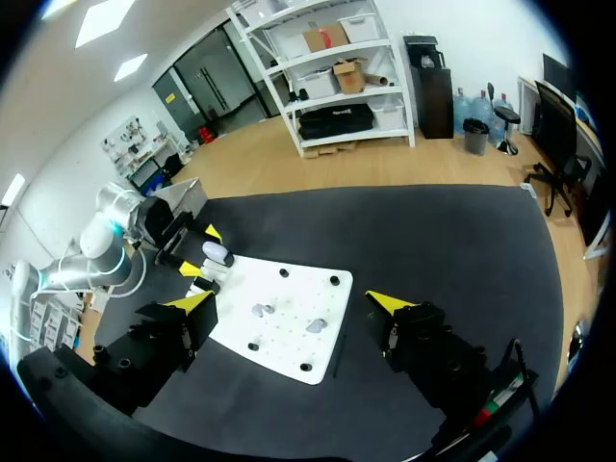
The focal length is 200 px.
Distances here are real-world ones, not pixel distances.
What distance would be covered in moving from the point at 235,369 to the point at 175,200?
2.131 ft

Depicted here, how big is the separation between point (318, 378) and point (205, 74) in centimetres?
451.8

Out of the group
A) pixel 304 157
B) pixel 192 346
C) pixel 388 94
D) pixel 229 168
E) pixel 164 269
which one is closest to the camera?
pixel 192 346

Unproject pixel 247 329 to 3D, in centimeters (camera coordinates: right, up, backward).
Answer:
(-7.1, -15.4, -26.4)

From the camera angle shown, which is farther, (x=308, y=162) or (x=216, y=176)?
(x=216, y=176)

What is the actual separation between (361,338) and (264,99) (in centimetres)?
404.6

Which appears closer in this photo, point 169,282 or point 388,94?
point 169,282

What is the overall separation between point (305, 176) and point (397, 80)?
1273 millimetres

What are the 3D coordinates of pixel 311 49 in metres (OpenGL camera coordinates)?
(0.119, 1.394, -1.177)

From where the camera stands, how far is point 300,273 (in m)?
0.30

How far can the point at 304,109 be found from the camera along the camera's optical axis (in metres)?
2.02

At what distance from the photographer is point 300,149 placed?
2.01m

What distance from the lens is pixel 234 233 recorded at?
43.3 cm

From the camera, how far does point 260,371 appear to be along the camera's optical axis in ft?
0.72

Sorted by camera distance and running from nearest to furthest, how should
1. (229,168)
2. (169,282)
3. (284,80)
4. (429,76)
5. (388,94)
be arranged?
(169,282) < (429,76) < (388,94) < (229,168) < (284,80)

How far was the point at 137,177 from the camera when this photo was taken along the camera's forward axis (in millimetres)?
2793

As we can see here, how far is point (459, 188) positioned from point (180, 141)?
197.66 inches

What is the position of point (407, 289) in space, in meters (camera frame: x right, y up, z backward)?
(0.143, -0.084, -0.225)

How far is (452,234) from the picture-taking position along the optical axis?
240mm

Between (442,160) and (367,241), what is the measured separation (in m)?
1.60

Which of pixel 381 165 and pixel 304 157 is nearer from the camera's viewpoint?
pixel 381 165

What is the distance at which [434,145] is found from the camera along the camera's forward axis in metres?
1.45

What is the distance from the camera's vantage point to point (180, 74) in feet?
9.28
